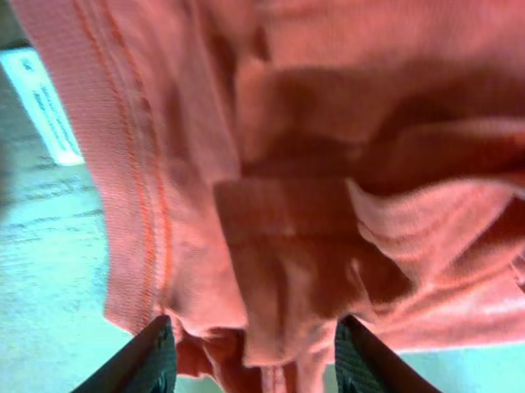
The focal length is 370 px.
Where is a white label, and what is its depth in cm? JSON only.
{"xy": [24, 68], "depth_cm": 9.4}
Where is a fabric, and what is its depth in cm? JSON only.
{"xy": [351, 151], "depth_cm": 11.1}
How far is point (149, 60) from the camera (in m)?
0.090
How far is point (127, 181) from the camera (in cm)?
11.2
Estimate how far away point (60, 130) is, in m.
0.105
